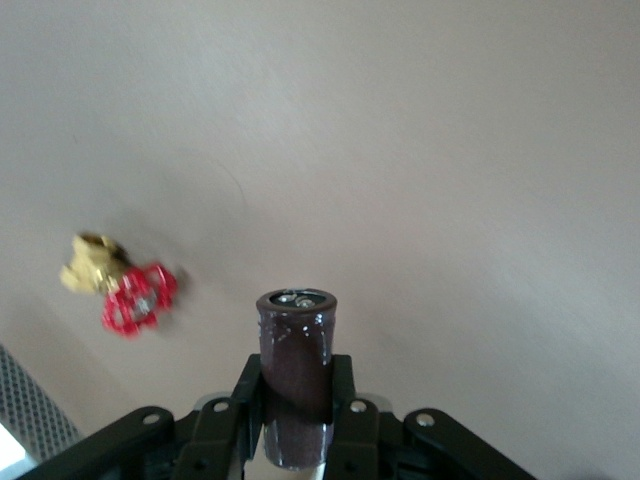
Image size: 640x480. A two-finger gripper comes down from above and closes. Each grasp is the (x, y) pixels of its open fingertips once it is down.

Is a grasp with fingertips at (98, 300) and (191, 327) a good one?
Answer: Yes

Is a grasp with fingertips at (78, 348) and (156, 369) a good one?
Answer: No

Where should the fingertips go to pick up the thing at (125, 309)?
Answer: [[138, 342], [157, 241]]

